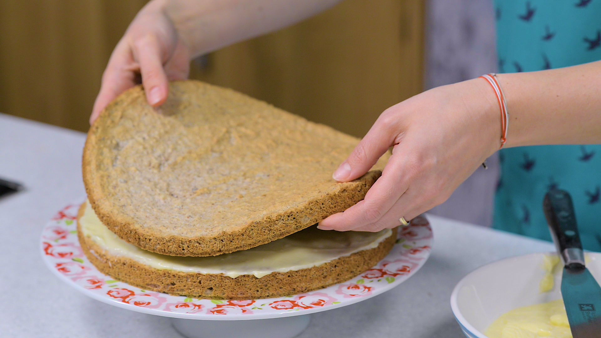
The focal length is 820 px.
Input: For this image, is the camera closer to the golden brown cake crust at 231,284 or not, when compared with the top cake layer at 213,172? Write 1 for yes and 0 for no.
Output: 1
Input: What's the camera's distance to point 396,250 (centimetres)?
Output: 68.4 cm
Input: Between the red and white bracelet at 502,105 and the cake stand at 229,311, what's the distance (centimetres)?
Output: 25.4 cm
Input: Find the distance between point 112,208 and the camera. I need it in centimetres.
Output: 64.8 cm
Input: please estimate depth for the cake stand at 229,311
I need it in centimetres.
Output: 58.9 cm
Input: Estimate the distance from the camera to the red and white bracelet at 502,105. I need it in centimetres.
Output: 61.2 cm
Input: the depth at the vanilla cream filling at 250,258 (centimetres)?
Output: 62.9 cm
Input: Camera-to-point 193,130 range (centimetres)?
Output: 77.1 cm
